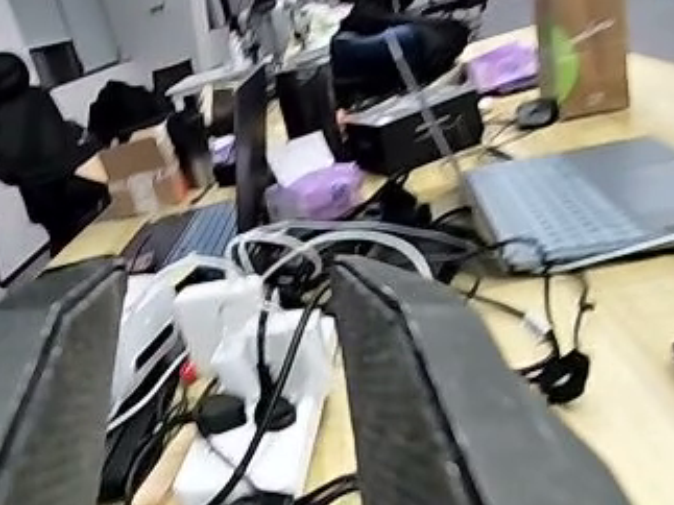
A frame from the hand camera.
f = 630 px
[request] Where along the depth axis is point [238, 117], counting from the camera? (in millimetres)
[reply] 856 millimetres
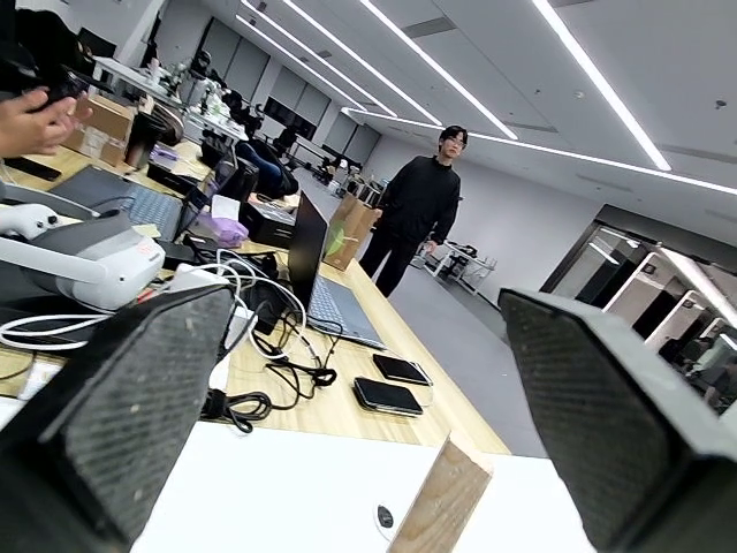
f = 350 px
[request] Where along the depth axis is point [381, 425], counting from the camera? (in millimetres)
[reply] 632 millimetres
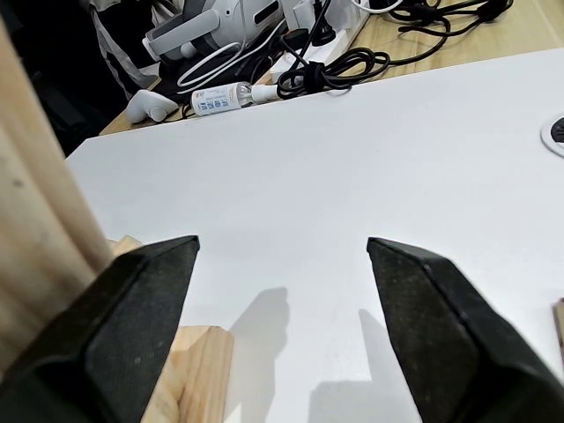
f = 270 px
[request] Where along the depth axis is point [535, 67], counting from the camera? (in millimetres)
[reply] 230 millimetres
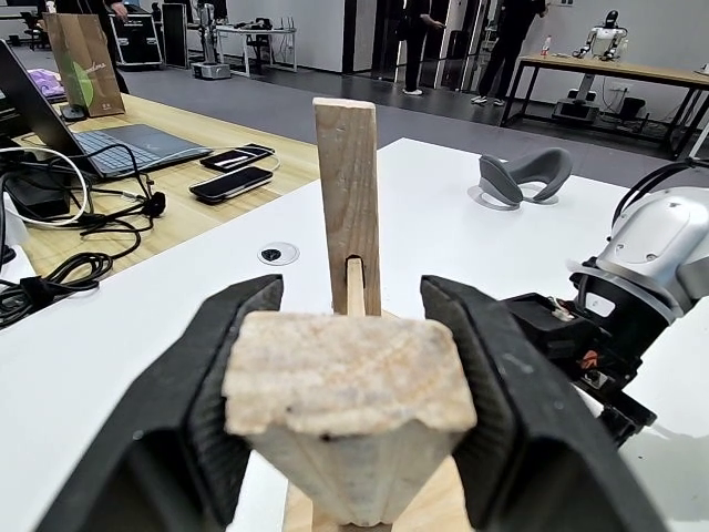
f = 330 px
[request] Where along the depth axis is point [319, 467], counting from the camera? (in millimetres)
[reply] 65 millimetres
